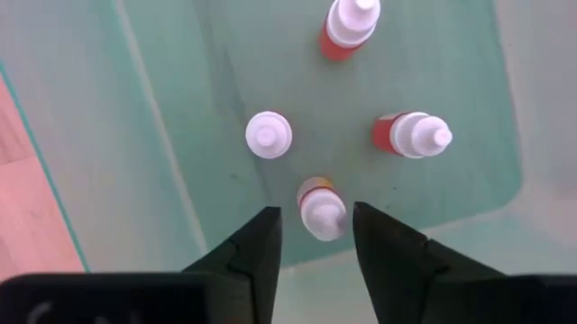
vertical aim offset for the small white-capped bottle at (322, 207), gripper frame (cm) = up by 0.3
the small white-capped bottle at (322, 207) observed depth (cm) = 10.8
